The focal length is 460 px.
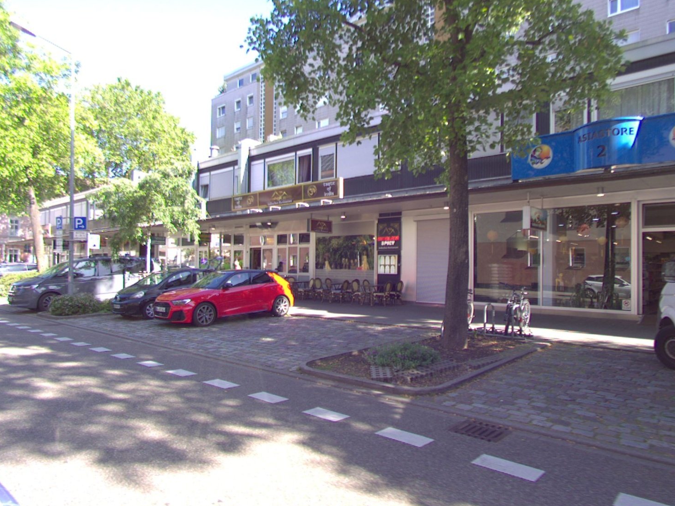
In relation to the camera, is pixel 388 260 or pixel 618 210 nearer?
pixel 618 210

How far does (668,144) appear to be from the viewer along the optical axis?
31.6 ft

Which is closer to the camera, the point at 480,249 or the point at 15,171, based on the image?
the point at 480,249

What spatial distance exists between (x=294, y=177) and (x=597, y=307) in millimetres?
13419

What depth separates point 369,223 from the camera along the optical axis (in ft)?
58.9

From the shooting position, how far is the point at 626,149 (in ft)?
32.6

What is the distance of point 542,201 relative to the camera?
13.5m

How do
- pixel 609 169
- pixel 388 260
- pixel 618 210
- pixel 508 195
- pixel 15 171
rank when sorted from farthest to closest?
pixel 15 171 → pixel 388 260 → pixel 618 210 → pixel 508 195 → pixel 609 169

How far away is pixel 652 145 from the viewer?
9845 millimetres

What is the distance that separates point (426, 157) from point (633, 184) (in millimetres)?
5668

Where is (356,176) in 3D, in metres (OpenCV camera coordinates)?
(0.79, -3.00, 18.46)

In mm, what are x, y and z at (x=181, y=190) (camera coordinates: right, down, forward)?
(-5736, -2230, 17152)

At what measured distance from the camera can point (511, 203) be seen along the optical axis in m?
14.1

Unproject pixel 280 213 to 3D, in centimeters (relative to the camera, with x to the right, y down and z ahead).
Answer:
(-227, -151, 1844)

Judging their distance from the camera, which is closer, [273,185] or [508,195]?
[508,195]

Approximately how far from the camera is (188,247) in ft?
88.7

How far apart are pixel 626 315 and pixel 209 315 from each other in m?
11.0

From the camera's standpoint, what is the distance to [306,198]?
57.1 ft

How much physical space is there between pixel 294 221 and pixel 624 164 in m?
13.5

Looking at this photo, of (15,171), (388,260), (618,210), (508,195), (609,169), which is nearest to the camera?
(609,169)

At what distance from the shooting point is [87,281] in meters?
17.0

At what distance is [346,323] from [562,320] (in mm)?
5668

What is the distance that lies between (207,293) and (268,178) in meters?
11.6
